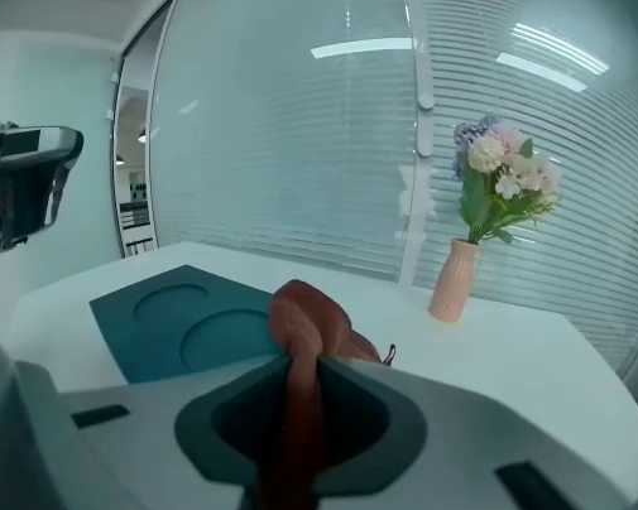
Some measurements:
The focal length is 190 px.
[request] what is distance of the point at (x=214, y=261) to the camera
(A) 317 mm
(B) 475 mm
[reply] B
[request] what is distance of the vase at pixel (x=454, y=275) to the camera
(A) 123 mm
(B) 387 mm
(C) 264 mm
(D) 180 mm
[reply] C
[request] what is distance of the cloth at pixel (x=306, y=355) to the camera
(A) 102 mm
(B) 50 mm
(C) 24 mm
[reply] A
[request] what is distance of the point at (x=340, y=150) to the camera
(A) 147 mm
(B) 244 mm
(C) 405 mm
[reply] C
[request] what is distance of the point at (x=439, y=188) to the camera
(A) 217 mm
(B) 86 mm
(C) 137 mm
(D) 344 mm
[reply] D
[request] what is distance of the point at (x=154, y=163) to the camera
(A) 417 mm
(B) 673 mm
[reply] B
